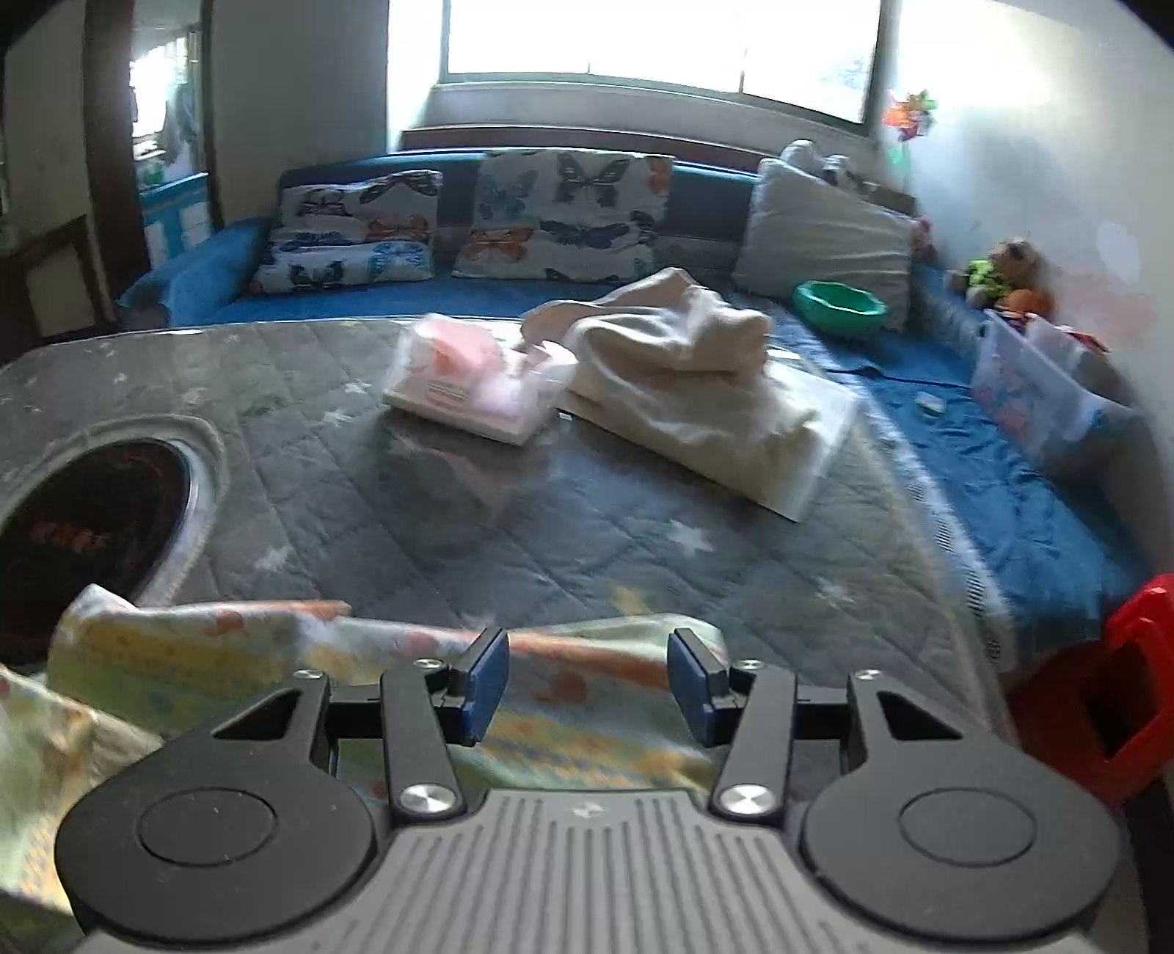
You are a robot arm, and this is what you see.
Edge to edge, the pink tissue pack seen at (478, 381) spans 0.075 m.
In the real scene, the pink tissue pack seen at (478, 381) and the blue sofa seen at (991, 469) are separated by 1.118 m, point to point.
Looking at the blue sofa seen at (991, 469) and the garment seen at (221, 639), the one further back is the blue sofa.
